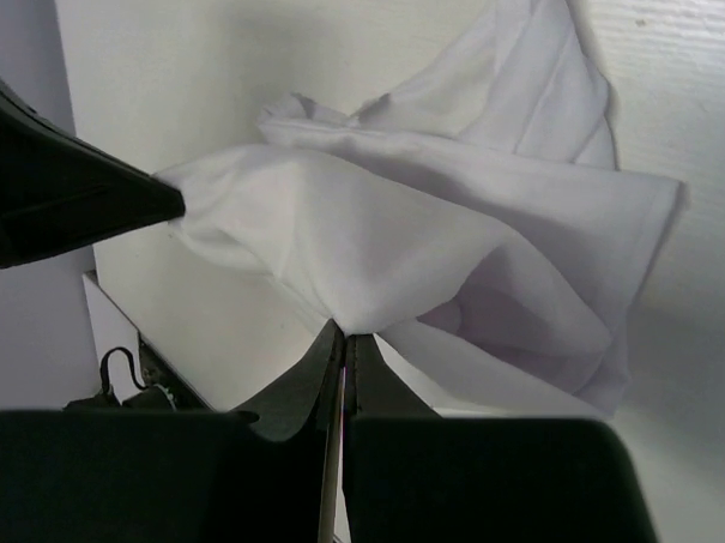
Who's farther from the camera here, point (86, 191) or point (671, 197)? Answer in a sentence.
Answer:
Comparing point (86, 191) with point (671, 197), the object at greater depth is point (86, 191).
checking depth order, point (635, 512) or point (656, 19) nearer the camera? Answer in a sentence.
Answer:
Of point (656, 19) and point (635, 512), the one nearer the lens is point (635, 512).
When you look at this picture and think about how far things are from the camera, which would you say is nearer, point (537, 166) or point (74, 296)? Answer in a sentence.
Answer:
In this photo, of point (537, 166) and point (74, 296), the one closer to the camera is point (537, 166).
